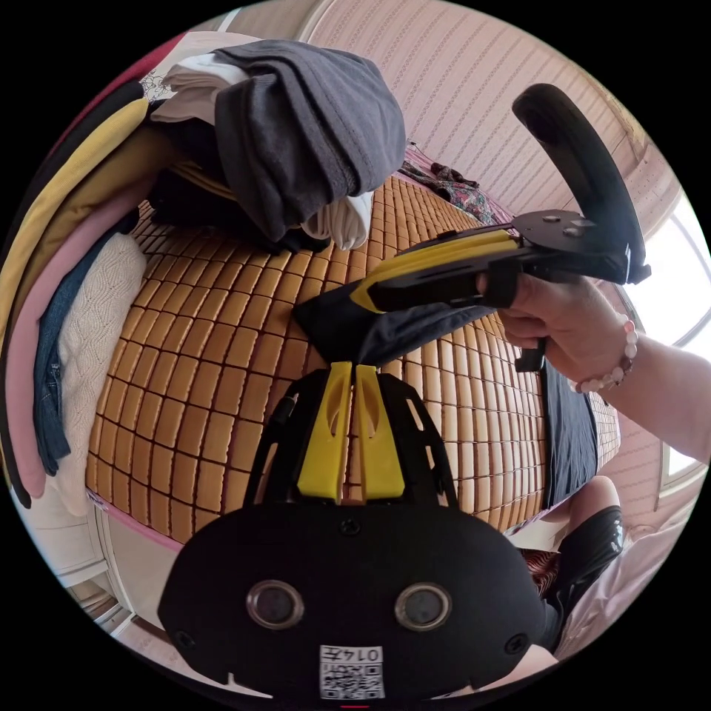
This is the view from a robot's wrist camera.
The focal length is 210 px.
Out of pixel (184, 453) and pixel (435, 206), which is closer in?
pixel (184, 453)
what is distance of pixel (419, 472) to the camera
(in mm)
65 mm
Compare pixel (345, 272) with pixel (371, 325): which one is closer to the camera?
pixel (371, 325)
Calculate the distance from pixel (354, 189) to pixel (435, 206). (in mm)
543 mm
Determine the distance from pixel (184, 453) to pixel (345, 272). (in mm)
245 mm
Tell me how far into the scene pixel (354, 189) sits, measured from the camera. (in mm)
98 mm
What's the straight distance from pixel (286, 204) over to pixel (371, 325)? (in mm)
134 mm
